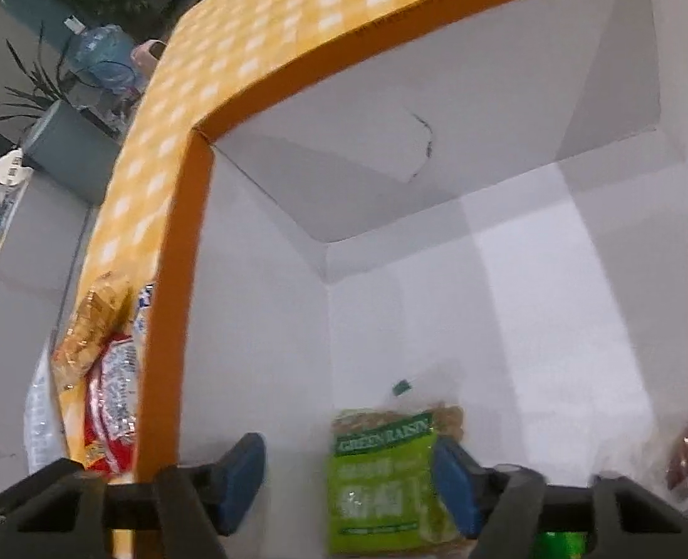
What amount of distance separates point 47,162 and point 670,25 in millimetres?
1770

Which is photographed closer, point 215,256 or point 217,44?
point 215,256

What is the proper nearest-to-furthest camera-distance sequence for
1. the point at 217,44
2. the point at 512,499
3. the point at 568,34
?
the point at 512,499, the point at 568,34, the point at 217,44

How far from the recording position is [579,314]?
18.3 cm

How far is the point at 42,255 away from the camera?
1.392 meters

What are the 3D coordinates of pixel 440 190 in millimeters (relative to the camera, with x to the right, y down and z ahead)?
(50, -47, 238)

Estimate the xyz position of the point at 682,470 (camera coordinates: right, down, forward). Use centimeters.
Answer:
(10.7, 5.6, 10.9)

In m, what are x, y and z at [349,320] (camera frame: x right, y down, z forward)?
(0.003, 0.021, 0.242)

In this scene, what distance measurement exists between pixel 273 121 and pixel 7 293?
147.5cm

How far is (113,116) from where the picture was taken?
2063 millimetres

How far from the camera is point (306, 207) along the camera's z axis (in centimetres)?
24.4

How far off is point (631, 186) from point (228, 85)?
0.429 m

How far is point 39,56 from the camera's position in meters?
1.724

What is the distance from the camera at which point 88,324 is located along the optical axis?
31.7 centimetres

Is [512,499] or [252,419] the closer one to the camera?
[512,499]

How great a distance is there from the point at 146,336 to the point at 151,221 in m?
0.317

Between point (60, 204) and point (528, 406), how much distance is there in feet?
5.883

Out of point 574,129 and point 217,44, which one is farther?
point 217,44

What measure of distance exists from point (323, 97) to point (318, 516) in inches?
6.85

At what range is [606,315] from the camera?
0.579ft

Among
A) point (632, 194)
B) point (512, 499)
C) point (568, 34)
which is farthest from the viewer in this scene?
point (632, 194)

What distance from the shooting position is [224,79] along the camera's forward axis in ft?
1.645

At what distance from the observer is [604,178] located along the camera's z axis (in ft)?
0.668
